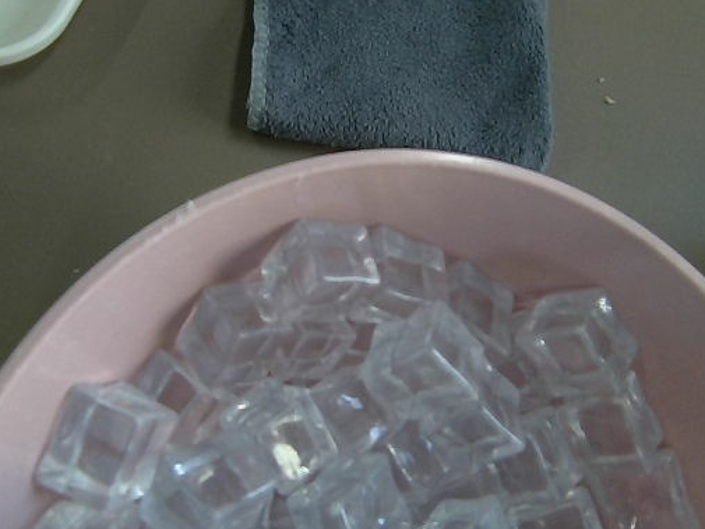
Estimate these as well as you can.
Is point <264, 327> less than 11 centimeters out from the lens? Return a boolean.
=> False
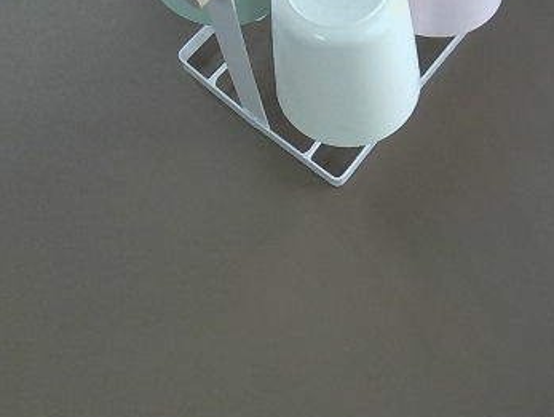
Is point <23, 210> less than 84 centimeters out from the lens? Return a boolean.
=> True
